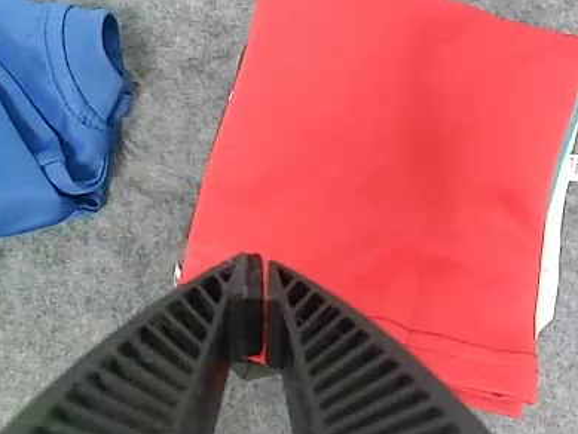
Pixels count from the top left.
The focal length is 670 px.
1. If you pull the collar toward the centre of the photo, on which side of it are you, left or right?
Right
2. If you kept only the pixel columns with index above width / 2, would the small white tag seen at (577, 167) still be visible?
Yes
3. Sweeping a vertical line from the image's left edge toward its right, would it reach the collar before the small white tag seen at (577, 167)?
Yes
